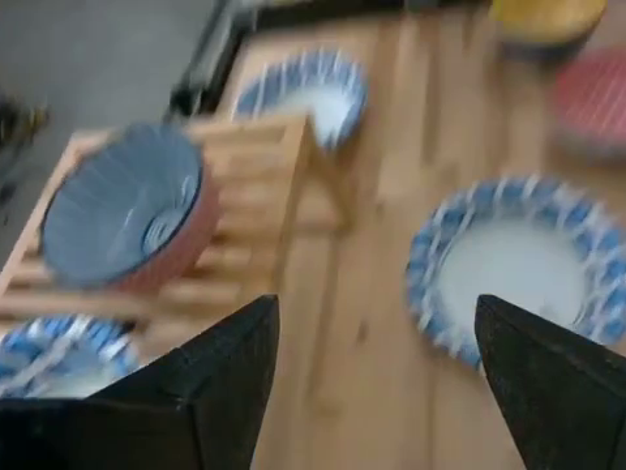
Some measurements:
Input: Which sits in front relative to the camera, point (125,28) or point (149,283)?
Output: point (149,283)
Input: Camera-to-point (68,209) range? I need it in metres.
Output: 0.300
Input: What is the true 3D distance from point (470,62) to point (132,398)? I need it in metres.
Output: 0.587
Input: Please give distance of point (125,28) from point (140,366). I need it in metres.
Output: 2.936
Input: Between point (140,366) and point (132,398), which is nearer the lens?
Output: point (132,398)
Input: Please report the distance between the lens and point (54,30). I need it in metres.
Output: 2.917
